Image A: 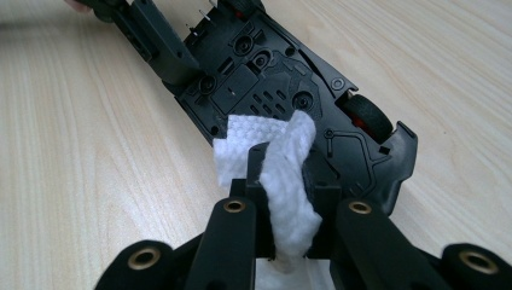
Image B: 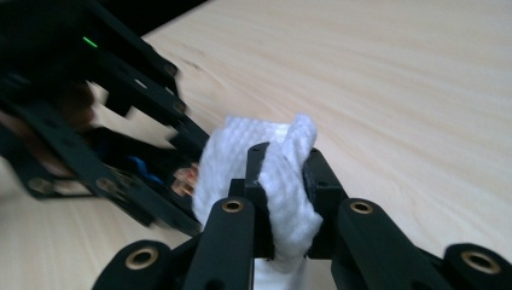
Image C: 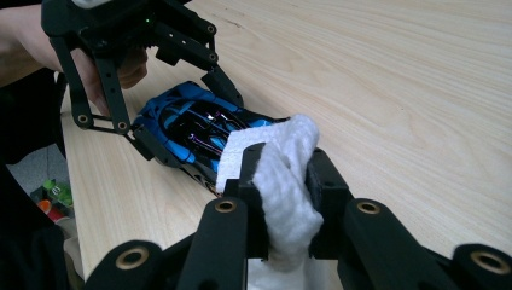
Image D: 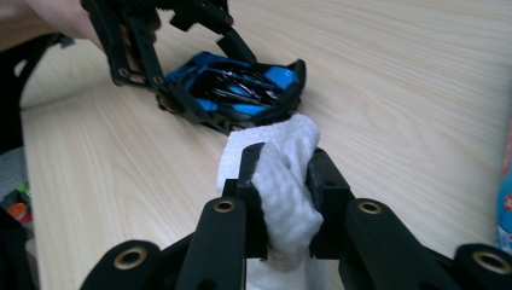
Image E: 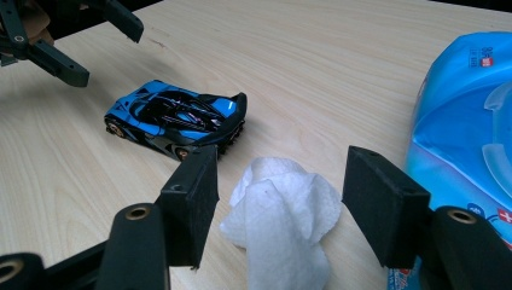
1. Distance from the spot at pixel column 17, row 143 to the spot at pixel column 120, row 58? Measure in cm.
approximately 17 centimeters
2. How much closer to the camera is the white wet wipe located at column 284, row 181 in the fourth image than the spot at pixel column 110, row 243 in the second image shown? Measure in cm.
10 centimeters
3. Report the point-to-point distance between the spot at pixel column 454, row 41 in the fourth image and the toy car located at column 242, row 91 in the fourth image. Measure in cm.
approximately 19 centimeters
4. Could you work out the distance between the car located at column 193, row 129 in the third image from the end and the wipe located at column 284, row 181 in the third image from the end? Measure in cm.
approximately 13 centimeters
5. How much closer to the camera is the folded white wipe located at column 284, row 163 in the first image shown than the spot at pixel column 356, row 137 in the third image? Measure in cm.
12 centimeters
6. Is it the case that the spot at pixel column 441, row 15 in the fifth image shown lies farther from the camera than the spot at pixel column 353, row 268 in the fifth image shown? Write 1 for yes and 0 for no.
1
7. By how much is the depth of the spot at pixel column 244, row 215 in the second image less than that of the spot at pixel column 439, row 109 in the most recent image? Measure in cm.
9 centimeters
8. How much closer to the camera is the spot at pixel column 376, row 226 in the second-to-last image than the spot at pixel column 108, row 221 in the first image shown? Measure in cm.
7 centimeters
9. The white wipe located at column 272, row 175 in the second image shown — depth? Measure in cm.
approximately 8 centimeters
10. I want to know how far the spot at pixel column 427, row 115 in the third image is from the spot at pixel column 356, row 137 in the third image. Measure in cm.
approximately 5 centimeters
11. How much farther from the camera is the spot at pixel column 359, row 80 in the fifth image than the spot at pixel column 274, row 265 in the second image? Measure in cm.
19 centimeters
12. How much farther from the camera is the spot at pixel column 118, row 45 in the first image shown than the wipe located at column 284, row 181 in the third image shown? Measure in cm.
14 centimeters
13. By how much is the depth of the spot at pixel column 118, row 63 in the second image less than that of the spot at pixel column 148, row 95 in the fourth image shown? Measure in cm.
15 centimeters
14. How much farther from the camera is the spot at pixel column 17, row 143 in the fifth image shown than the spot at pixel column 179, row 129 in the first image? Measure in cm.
10 centimeters
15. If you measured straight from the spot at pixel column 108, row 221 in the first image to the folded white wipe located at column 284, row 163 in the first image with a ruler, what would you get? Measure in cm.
approximately 11 centimeters
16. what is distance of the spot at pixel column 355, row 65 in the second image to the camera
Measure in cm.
approximately 25 centimeters
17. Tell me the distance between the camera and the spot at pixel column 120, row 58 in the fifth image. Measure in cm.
approximately 38 centimeters
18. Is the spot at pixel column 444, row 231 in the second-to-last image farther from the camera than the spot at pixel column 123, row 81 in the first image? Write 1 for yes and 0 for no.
0
